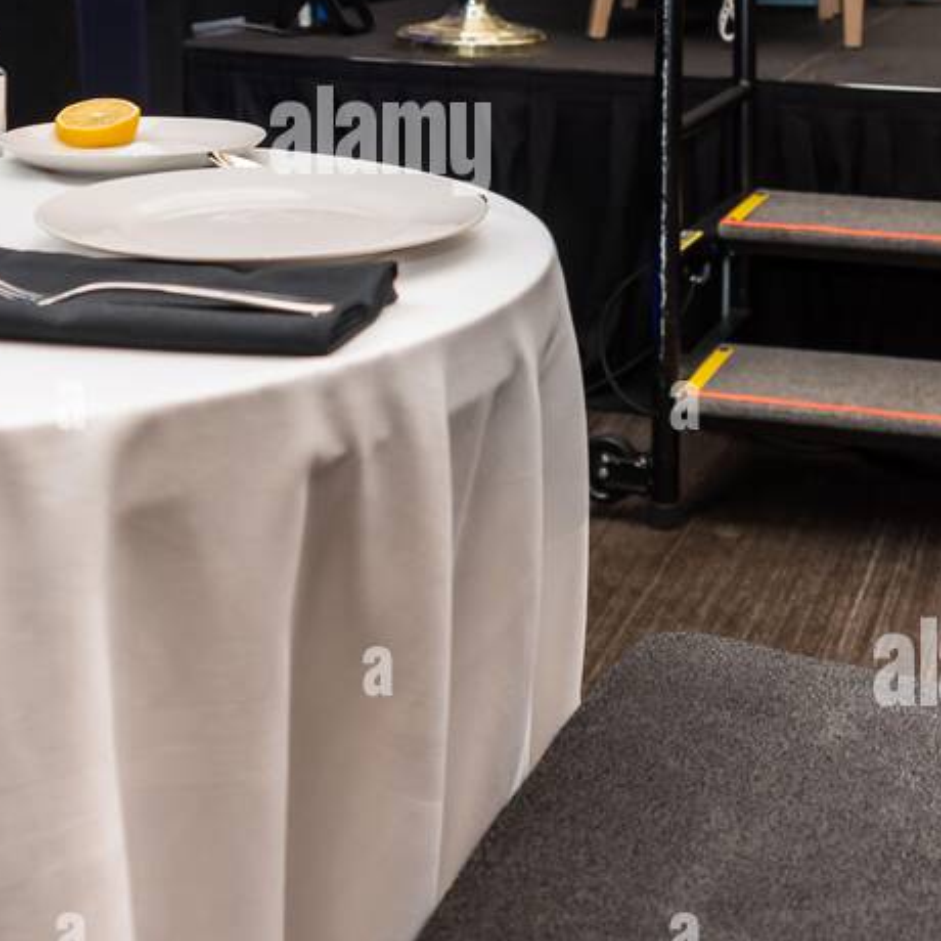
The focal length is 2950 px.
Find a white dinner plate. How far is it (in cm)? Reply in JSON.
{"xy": [262, 215], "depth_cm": 164.5}
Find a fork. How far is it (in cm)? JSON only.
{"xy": [58, 299], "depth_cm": 145.3}
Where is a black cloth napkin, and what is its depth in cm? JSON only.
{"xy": [140, 309], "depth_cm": 143.0}
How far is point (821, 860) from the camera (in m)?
1.494
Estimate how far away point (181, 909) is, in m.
1.404
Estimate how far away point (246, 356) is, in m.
1.403
